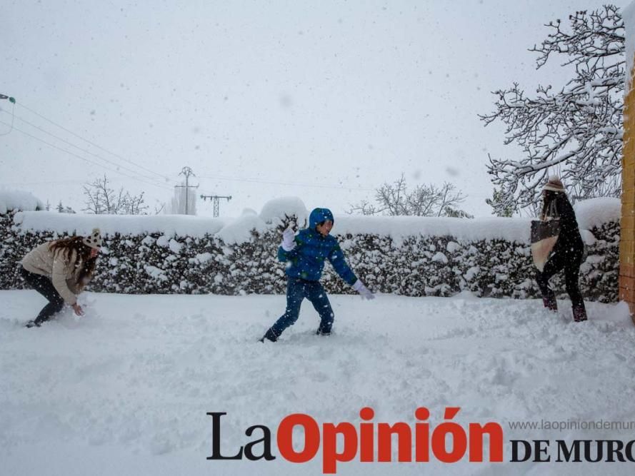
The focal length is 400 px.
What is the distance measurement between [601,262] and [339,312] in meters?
4.64

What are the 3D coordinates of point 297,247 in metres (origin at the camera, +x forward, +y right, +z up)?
(4.43, -0.22, -0.10)

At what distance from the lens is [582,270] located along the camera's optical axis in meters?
6.82

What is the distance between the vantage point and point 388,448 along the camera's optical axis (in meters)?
2.33

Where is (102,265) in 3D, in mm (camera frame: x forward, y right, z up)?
(8154, -4361, -566)

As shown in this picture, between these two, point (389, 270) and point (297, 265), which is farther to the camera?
point (389, 270)

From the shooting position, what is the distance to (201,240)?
7.88 m

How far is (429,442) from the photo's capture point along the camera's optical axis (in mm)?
2366

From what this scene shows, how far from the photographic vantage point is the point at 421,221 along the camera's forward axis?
7.66 meters

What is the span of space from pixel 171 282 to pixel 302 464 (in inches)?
254

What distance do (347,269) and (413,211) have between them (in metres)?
29.9

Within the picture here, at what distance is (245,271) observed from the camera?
7836mm

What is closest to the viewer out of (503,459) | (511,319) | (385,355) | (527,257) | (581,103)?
(503,459)

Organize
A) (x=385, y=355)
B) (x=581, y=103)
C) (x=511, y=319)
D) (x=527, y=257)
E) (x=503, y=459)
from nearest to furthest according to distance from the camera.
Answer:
(x=503, y=459), (x=385, y=355), (x=511, y=319), (x=527, y=257), (x=581, y=103)

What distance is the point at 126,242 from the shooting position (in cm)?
807

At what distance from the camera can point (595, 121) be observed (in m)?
9.77

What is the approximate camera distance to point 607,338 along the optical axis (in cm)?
441

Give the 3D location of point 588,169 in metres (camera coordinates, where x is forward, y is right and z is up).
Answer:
(10.18, 6.99, 1.77)

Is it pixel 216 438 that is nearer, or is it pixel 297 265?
pixel 216 438

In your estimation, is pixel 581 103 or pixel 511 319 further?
pixel 581 103

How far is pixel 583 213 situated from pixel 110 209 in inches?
1422

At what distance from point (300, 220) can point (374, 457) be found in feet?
18.7

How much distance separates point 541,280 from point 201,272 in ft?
19.4
